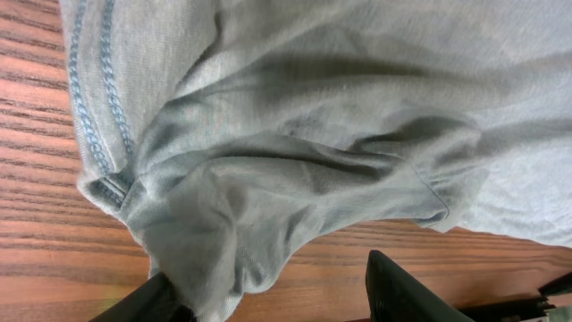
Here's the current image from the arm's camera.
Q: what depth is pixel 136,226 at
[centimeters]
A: Approximately 11.5 cm
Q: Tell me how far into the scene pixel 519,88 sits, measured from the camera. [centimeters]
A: Approximately 14.1 cm
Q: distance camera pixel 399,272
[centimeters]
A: Approximately 7.6 cm
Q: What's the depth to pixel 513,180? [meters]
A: Approximately 0.198 m
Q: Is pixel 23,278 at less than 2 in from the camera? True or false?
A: False
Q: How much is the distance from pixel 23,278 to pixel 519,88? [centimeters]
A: Approximately 25.7 cm
